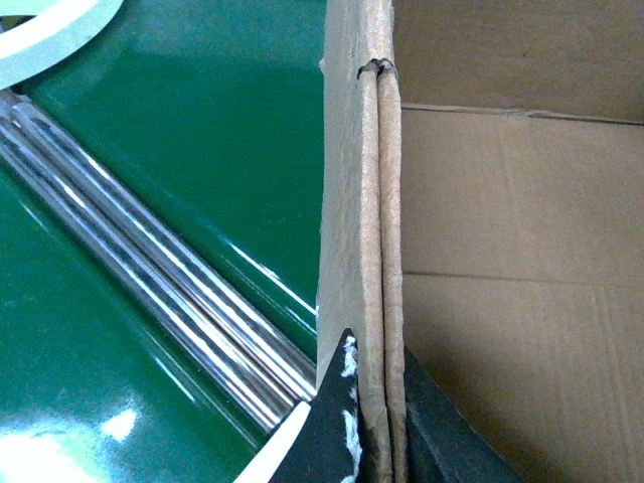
- distance camera the point near 192,132
Use centimetres. A rough figure will do. Just the number.
= 45
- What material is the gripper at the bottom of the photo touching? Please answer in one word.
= Cardboard
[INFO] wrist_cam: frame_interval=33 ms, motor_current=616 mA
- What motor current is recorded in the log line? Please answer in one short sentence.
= The recorded motor current is 616 mA.
- Work out how far the spot at pixel 540,413 is from the camera's viewpoint. Use centimetres. A rough figure will do. Just the number.
= 24
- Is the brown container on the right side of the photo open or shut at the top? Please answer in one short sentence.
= The brown container is open at the top.
- Guess how far the spot at pixel 156,132 is from the lens. Use centimetres. A rough figure will do. Just the number.
= 45
- how far away is the spot at pixel 360,222 from the camera in this shot
Use centimetres. A rough figure will do. Just the number.
= 8
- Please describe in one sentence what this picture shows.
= The picture shows a close view down along the wall of a brown cardboard box, with a glossy green surface and parallel metallic bars to its left and a black and white gripper part at the bottom.
